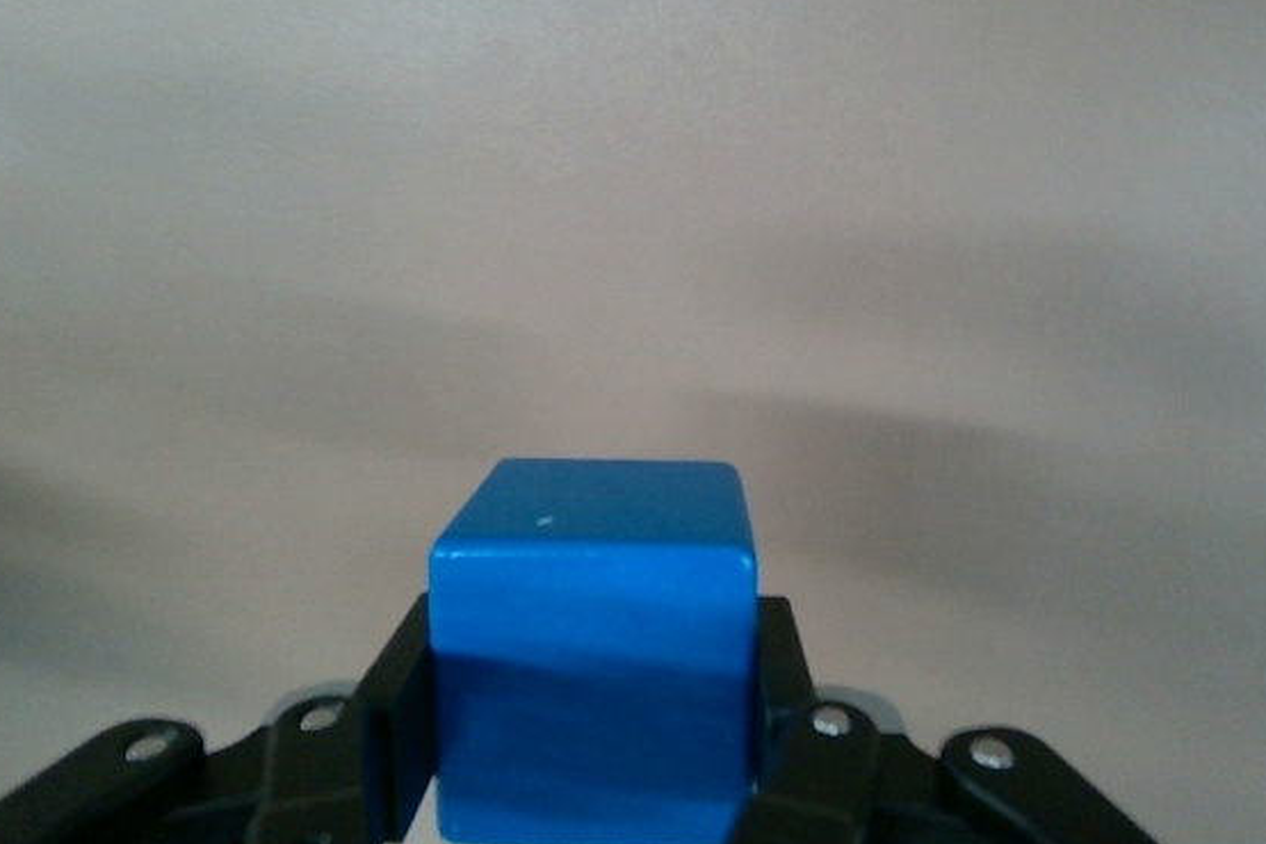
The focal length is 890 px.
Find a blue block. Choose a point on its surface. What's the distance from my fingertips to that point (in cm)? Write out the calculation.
Where the fingertips would meet: pixel (609, 644), depth: about 16.4 cm
Blue block: pixel (587, 685), depth: about 13.3 cm
Ahead = object depth - fingertip depth = 13.3 - 16.4 = -3.1 cm
Right of the fingertips: about -0.1 cm
Down from the fingertips: about -0.5 cm
Distance = sqrt(ahead^2 + right^2 + down^2) = sqrt((-3.1)^2 + (-0.1)^2 + (-0.5)^2) = 3.1 cm
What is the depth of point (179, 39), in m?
0.309
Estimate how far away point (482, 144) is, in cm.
30.2
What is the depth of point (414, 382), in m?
0.326
